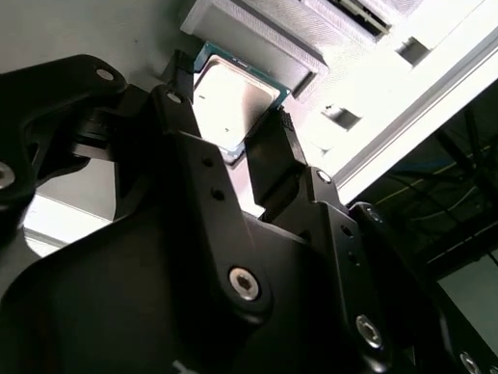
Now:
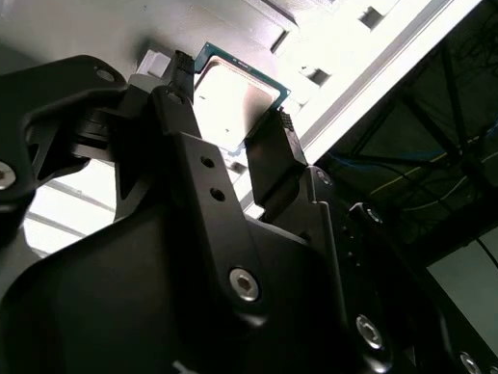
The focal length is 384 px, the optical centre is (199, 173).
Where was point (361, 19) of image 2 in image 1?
[400, 52]
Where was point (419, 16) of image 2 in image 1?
[474, 51]
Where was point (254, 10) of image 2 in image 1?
[274, 46]
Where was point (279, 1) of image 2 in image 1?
[304, 34]
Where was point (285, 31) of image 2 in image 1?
[312, 72]
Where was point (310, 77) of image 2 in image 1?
[335, 118]
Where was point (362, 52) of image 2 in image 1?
[401, 92]
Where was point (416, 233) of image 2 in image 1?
[422, 243]
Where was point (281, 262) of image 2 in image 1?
on the gripper
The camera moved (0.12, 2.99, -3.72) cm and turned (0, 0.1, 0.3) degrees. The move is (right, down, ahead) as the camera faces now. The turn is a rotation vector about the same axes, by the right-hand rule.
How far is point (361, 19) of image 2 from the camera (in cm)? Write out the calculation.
Same point in image 1: (400, 52)
Lens distortion: small
Corrected for the turn = (400, 52) rotated by (0, -0.1, -0.3) degrees = (399, 51)
Shift in x = 399 - 361 = 38 px
Pixels from centre = 399 - 199 = 200 px
Depth = (focal length * move right - pixels from centre * move ahead) / shift = (384 * 0.12 - 200 * (-3.72)) / 38 = (46.08 - (-744)) / 38 = 790.08 / 38 = 20.8 cm
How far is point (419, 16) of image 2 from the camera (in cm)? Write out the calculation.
Same point in image 1: (474, 51)
Lens distortion: too large to triangulate
Depth by eye ≈ 20.0 cm
